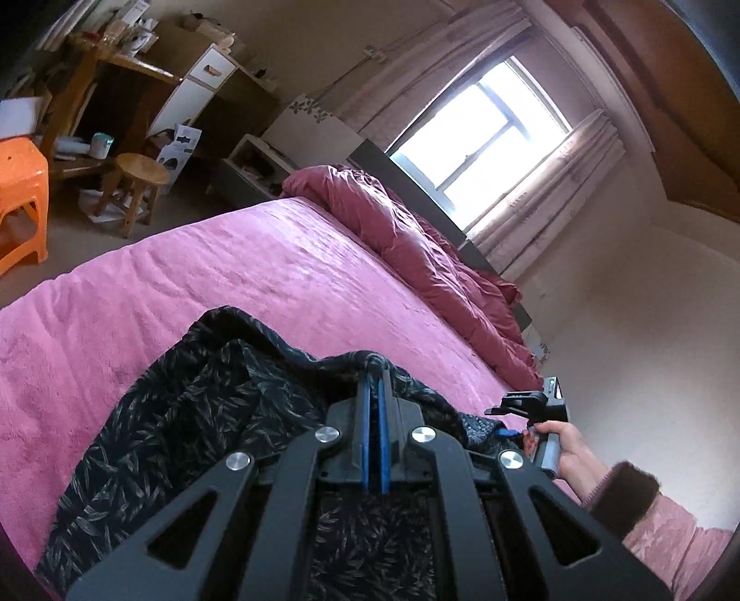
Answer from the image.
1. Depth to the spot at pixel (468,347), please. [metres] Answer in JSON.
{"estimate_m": 1.092}
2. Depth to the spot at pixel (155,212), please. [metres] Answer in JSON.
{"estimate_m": 0.908}
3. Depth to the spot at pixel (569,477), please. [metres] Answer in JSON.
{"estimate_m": 0.251}
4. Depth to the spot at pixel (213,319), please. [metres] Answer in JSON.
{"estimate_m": 0.169}
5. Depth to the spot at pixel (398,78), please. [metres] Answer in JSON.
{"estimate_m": 1.374}
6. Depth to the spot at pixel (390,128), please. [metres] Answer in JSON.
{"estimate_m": 1.535}
